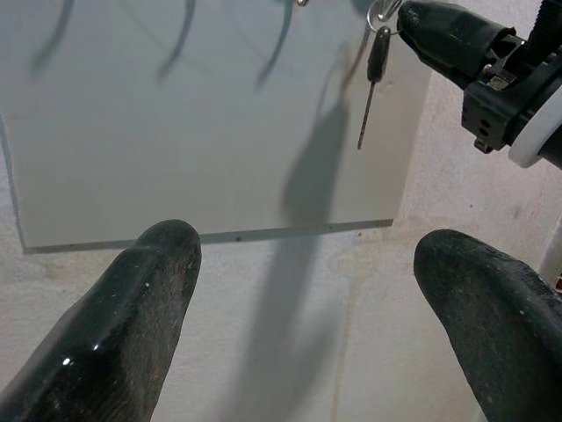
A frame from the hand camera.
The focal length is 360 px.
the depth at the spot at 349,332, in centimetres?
38.9
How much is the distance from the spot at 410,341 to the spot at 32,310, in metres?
0.390
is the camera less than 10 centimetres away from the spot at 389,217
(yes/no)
no
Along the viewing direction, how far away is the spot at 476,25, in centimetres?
19.3
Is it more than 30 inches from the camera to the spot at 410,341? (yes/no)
no
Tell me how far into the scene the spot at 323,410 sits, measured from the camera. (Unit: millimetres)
431
